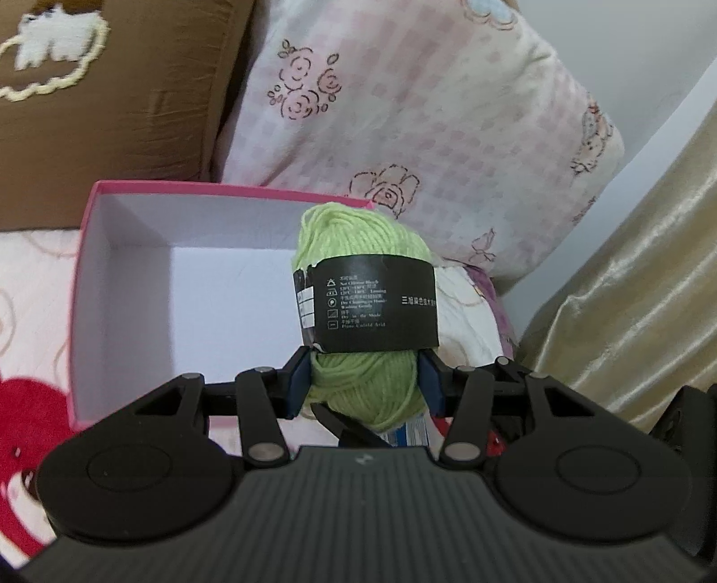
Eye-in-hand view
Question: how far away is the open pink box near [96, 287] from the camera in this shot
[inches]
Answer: Roughly 9.1 in from the viewpoint.

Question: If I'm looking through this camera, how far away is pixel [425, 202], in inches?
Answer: I'd say 17.3 in.

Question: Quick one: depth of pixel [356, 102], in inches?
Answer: I'd estimate 11.9 in.

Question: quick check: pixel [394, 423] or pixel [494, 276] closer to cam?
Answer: pixel [394, 423]

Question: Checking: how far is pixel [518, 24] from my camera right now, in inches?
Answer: Around 10.4 in.

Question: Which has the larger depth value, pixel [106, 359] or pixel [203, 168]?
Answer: Farther: pixel [203, 168]

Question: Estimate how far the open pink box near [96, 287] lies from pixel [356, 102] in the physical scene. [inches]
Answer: roughly 12.0 in

